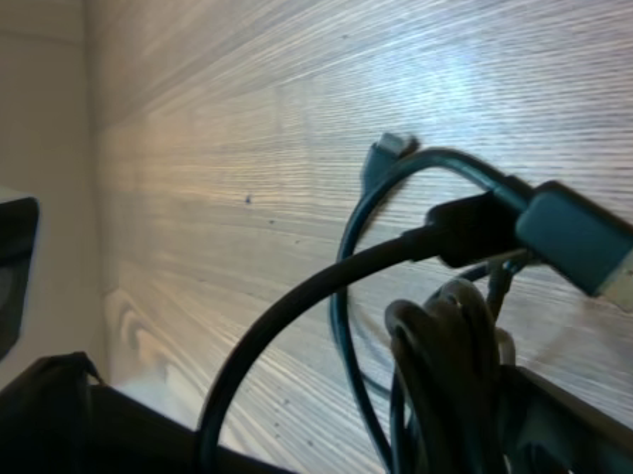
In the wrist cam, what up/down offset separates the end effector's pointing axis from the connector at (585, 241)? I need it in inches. up 1.0 in
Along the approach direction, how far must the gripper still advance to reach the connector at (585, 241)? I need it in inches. 0.7 in
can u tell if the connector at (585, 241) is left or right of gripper right
